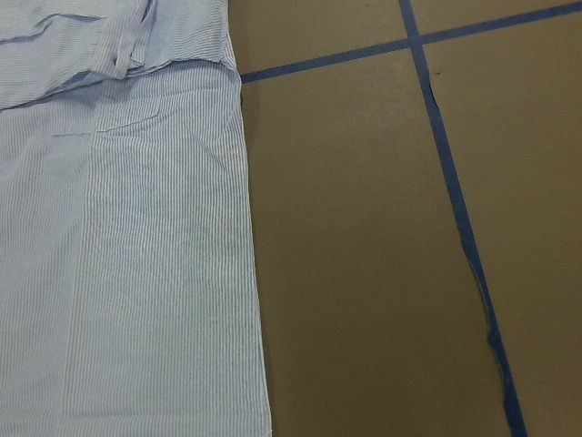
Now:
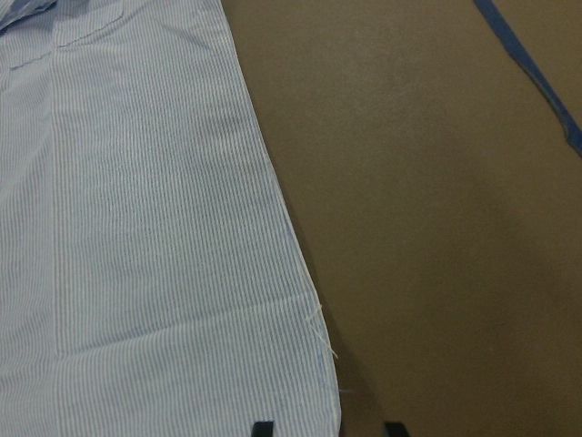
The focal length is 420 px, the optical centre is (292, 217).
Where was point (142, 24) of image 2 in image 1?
[173, 128]
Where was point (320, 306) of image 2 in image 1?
[271, 429]
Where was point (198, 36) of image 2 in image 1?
[219, 156]
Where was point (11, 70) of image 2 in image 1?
[53, 137]
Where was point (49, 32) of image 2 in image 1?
[92, 109]
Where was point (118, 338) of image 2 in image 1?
[112, 413]
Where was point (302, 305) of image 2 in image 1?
[258, 425]
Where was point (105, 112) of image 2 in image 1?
[130, 205]
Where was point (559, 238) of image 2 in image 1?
[459, 419]
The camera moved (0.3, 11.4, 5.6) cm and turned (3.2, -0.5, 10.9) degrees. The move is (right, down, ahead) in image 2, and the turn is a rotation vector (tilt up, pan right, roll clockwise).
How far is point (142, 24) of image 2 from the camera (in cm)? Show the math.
Same point in image 1: (173, 128)
Lens distortion: small
Without the rotation = (173, 128) rotated by (-3.2, 0.5, -10.9) degrees = (166, 176)
Disparity in y = 176 - 24 = 152 px
Pixels from centre = 176 - 217 = -41 px
Depth = (focal length * move down - pixels from centre * move ahead) / disparity = (420 * 11.4 - (-41) * 5.6) / 152 = (4788 - (-229.6)) / 152 = 5017.6 / 152 = 33.0 cm
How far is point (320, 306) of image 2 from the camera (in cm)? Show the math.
Same point in image 1: (271, 429)
Lens distortion: small
Without the rotation = (271, 429) rotated by (-3.2, 0.5, -10.9) degrees = (318, 459)
Disparity in y = 459 - 306 = 153 px
Pixels from centre = 459 - 217 = 242 px
Depth = (focal length * move down - pixels from centre * move ahead) / disparity = (420 * 11.4 - 242 * 5.6) / 153 = (4788 - 1355.2) / 153 = 3432.8 / 153 = 22.4 cm
